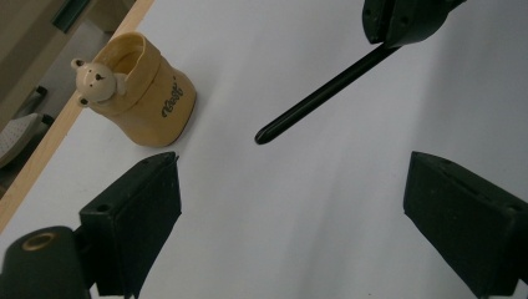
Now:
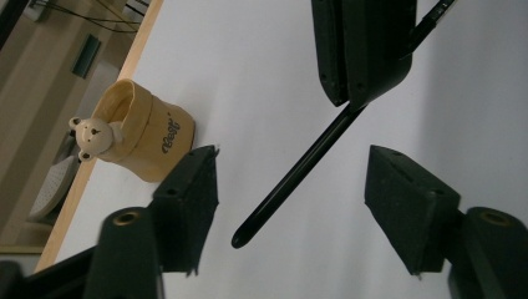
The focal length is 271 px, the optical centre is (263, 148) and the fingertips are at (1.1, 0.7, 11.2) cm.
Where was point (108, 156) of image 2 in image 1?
[106, 107]
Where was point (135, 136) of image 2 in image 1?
[137, 92]
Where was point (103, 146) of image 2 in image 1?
[104, 95]
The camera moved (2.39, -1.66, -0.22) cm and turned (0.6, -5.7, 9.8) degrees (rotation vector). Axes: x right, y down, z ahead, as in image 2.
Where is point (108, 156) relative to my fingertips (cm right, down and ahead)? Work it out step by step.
Same point in image 1: (106, 107)
Lens distortion: small
Corrected for the turn = (106, 107) rotated by (-0.6, 5.7, -9.8) degrees = (136, 136)
Shift in x = 136 - 108 = 28 px
Pixels from centre = 136 - 263 = -127 px
Depth = (focal length * move right - pixels from centre * move ahead) / shift = (271 * 2.39 - (-127) * (-0.22)) / 28 = (647.69 - 27.94) / 28 = 619.75 / 28 = 22.1 cm
Right of the camera = (x - centre x) * depth / focal length = (108 - 263) * 22.1 / 271 = -12.6 cm
Down from the camera = (y - centre y) * depth / focal length = (156 - 148) * 22.1 / 271 = 0.7 cm
From the fingertips = (right, down, depth) - fingertips = (-12.6, 0.7, 22.1) - (1.1, 0.7, 11.2) = (-13.7, 0.0, 10.9) cm
Between the fingers? no
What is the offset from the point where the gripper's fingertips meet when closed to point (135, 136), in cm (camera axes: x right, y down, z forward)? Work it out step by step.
Same point in image 1: (137, 92)
Lens distortion: small
Corrected for the turn = (137, 92) rotated by (-0.6, 5.7, -9.8) degrees = (162, 116)
Shift in x = 162 - 135 = 27 px
Pixels from centre = 162 - 263 = -101 px
Depth = (focal length * move right - pixels from centre * move ahead) / shift = (271 * 2.39 - (-101) * (-0.22)) / 27 = (647.69 - 22.22) / 27 = 625.47 / 27 = 23.2 cm
Right of the camera = (x - centre x) * depth / focal length = (135 - 263) * 23.2 / 271 = -11.0 cm
Down from the camera = (y - centre y) * depth / focal length = (136 - 148) * 23.2 / 271 = -1.0 cm
From the fingertips = (right, down, depth) - fingertips = (-11.0, -1.0, 23.2) - (1.1, 0.7, 11.2) = (-12.1, -1.7, 12.0) cm
Between the fingers? no
